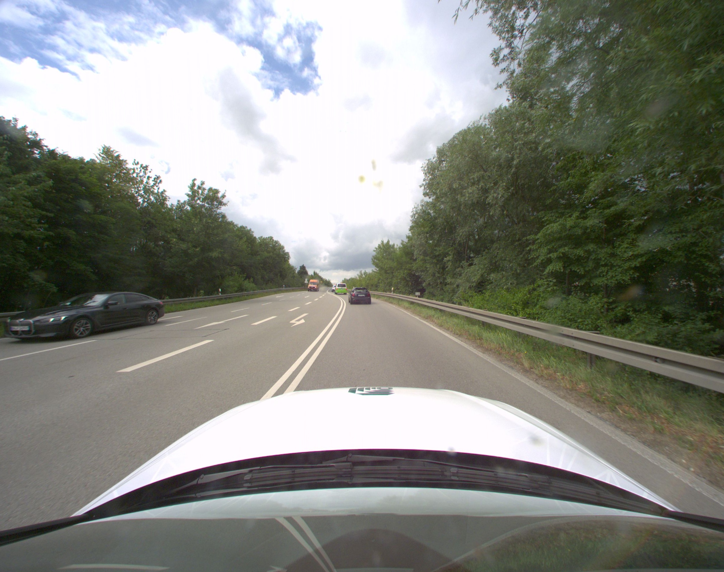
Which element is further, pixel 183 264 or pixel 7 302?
pixel 183 264

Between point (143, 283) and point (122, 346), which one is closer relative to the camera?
point (122, 346)

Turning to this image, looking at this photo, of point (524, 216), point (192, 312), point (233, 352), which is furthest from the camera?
point (192, 312)

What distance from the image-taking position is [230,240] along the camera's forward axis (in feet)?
89.1

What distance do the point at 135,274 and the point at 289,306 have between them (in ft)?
55.7

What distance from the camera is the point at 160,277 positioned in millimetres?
30307

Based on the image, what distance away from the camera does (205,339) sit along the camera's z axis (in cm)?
808

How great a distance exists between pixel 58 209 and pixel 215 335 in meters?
16.0

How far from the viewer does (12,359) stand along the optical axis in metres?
6.09

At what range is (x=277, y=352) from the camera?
630cm

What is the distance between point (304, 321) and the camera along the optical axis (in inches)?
459

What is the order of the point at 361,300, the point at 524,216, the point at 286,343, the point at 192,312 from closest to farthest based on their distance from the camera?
the point at 286,343, the point at 524,216, the point at 192,312, the point at 361,300

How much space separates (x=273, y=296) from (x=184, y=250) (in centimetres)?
1362

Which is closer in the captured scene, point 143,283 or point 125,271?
point 125,271

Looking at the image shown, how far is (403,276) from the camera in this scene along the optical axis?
2707 centimetres

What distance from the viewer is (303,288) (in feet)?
200

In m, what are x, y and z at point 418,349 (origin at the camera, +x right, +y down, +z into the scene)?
(1.21, 1.52, 6.43)

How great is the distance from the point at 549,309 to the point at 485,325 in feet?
7.75

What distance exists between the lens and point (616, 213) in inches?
442

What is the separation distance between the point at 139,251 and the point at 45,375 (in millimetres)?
26972

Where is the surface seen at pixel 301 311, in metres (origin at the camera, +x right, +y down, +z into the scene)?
(-3.91, 1.61, 16.25)

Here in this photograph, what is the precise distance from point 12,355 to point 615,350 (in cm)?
1239

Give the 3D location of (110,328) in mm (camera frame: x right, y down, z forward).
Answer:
(-9288, 1567, 9794)
